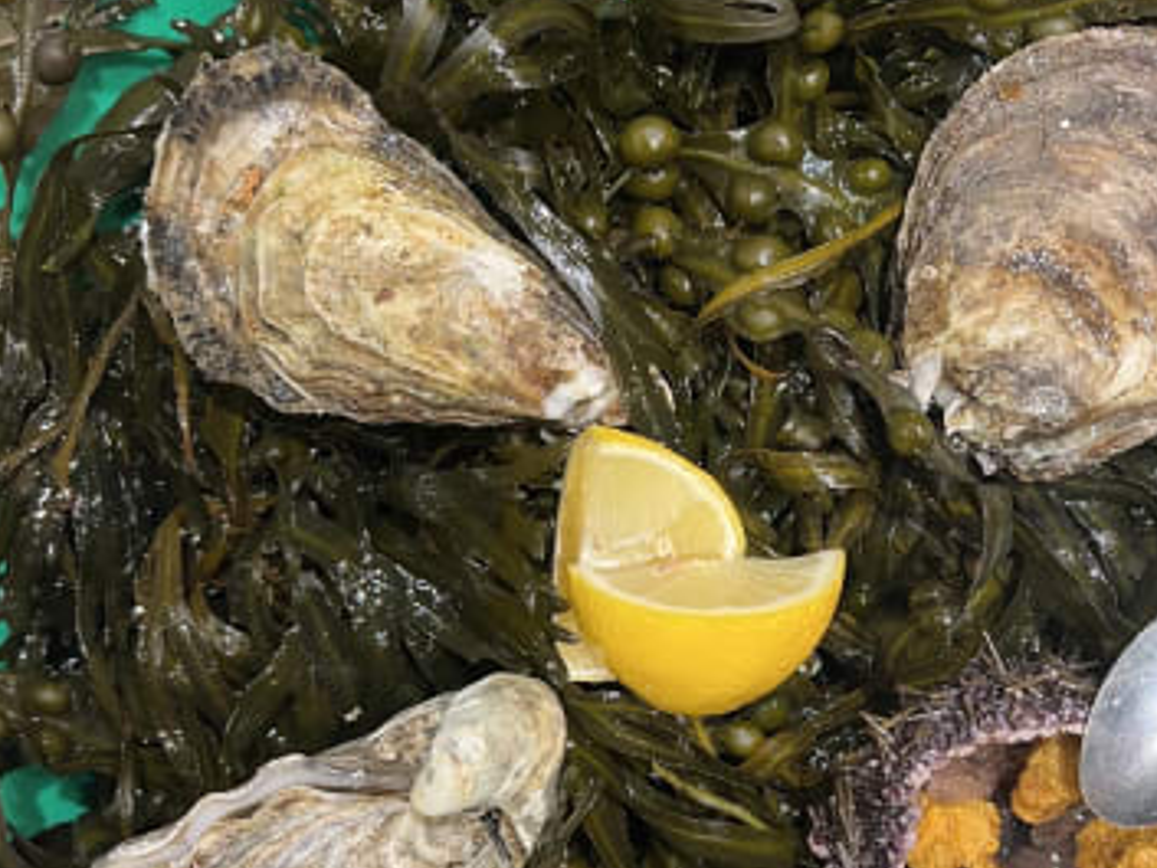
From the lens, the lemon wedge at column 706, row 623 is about 457 mm away.
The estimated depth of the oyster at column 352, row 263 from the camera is 460 mm.
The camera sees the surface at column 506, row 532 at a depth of 486 mm.
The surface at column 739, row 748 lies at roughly 495 mm from the camera.
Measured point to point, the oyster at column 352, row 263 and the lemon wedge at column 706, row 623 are 94 mm apart.
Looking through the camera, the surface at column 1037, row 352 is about 464 mm away.
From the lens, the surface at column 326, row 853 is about 451 mm away.
